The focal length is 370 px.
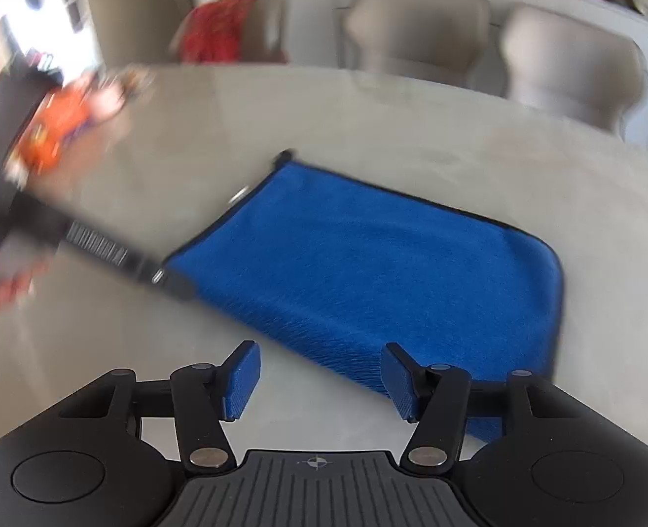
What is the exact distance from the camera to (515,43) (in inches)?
31.27

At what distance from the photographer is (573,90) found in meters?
0.80

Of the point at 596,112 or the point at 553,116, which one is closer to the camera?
the point at 553,116

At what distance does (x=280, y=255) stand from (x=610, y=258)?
305mm

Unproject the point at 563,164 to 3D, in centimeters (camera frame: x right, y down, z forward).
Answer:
(29.9, -12.5, 37.7)

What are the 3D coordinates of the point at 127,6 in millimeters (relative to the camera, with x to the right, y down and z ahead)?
(-1518, -2004, 2034)

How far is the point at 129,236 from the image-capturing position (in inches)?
13.44

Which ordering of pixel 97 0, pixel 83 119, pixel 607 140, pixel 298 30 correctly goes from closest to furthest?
pixel 607 140 → pixel 83 119 → pixel 298 30 → pixel 97 0

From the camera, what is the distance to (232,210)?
32.8cm

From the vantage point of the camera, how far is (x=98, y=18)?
194.2 cm

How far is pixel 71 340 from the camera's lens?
0.26 m

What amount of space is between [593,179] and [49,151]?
0.81 meters

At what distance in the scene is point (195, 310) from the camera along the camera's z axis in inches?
10.66

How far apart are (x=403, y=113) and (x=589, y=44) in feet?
2.59

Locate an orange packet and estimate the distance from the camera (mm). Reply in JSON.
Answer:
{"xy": [55, 132], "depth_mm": 493}

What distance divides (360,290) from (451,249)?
82mm

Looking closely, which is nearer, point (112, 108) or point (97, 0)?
point (112, 108)

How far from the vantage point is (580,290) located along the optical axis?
254 millimetres
